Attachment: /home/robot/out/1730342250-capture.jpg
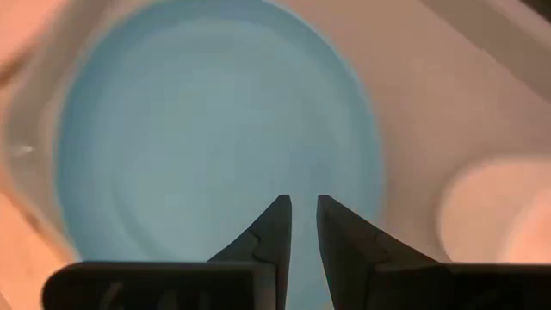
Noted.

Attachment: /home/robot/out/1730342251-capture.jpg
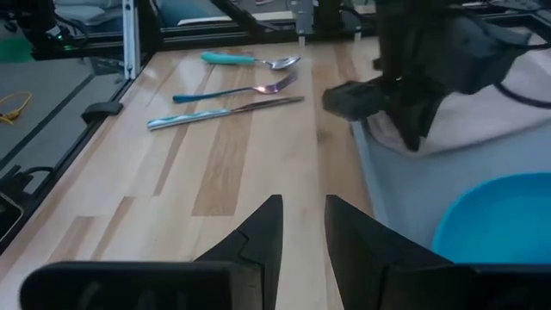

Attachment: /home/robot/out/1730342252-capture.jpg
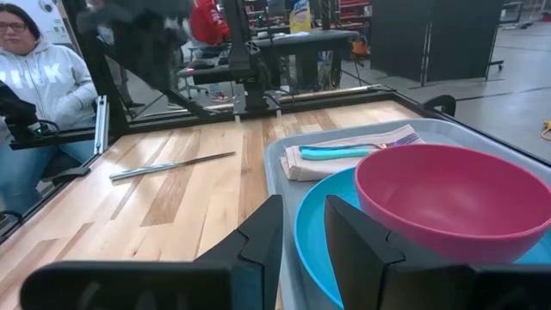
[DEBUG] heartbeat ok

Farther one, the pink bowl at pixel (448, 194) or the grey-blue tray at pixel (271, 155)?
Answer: Probably the grey-blue tray.
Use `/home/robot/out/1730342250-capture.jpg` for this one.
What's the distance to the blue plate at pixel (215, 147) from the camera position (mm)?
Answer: 218 mm from the camera.
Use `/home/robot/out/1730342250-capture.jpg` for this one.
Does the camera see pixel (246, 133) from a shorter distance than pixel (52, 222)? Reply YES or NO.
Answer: YES
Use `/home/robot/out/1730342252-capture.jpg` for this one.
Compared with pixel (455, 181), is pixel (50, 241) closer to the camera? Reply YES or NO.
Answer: NO
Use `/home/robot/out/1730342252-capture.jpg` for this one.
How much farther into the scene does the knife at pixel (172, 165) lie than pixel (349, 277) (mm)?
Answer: Roughly 447 mm.
